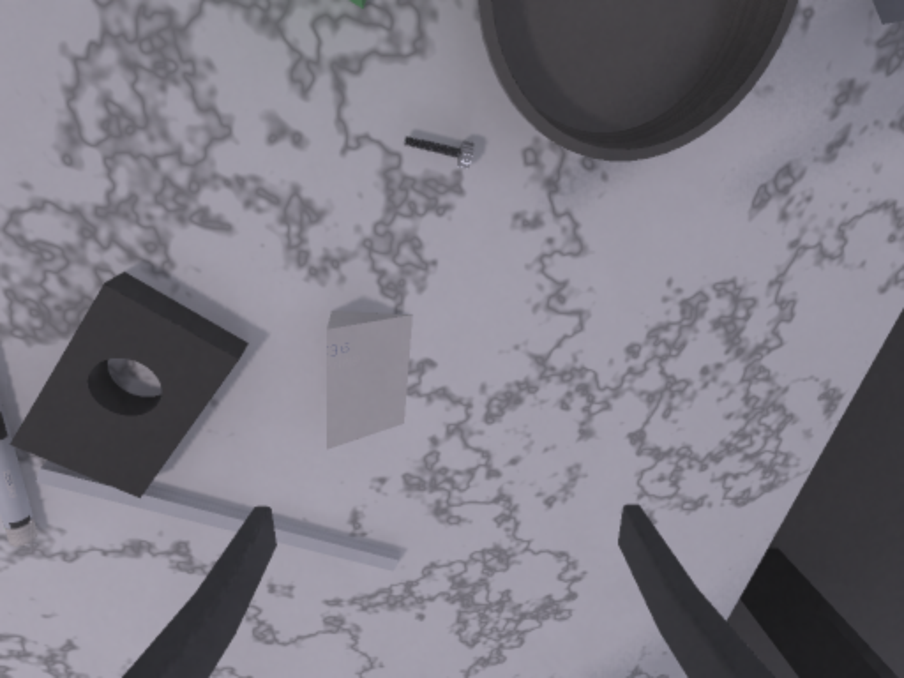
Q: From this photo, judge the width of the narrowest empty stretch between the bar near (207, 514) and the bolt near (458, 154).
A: approx. 0.24 meters
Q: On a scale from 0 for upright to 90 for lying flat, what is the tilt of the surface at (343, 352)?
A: approx. 59°
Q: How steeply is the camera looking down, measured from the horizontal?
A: approx. 64°
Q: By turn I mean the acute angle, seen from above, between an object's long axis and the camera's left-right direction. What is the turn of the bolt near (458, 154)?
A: approx. 13°
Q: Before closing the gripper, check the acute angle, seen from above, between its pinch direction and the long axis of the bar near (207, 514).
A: approx. 28°
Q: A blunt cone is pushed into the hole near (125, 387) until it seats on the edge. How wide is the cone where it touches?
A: approx. 0.03 meters
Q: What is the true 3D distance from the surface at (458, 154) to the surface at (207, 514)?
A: approx. 0.25 meters
